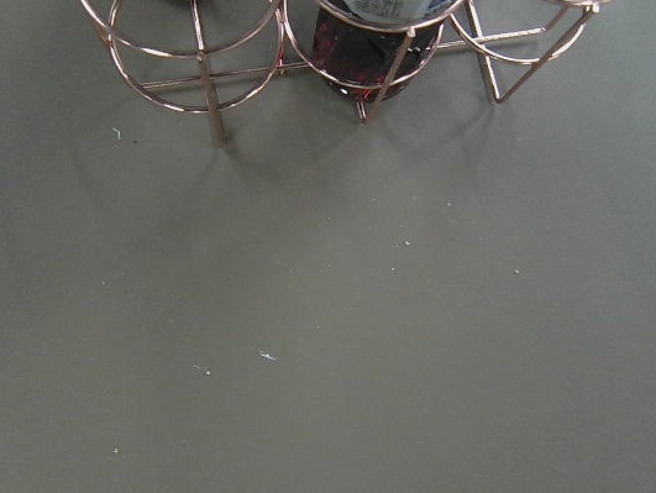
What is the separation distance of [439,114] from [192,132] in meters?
0.153

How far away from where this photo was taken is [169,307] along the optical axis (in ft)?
1.073

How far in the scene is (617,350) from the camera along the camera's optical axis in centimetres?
35.3

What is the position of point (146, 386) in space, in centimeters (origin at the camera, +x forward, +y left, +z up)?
(32.0, 10.0, -7.7)

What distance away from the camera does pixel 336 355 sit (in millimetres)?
333

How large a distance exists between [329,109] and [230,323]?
14.3 cm

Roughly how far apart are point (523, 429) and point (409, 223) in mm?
140

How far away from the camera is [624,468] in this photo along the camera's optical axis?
342mm

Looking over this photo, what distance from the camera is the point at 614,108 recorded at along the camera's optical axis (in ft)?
1.238

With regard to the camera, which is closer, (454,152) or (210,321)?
(210,321)

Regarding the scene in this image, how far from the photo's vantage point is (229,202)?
13.37 inches

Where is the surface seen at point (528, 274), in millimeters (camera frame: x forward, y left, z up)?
(354, -124, -18)

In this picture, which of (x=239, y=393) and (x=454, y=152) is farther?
(x=454, y=152)

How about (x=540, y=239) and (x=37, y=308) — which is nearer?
(x=37, y=308)

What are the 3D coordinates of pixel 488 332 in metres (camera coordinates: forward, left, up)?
(0.345, -0.097, -0.052)

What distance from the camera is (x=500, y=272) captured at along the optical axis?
1.154 feet

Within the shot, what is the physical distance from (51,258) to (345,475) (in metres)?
0.204

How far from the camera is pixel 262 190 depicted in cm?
34.3

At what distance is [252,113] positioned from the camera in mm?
349

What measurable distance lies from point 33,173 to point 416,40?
8.84 inches

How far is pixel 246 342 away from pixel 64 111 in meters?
0.171
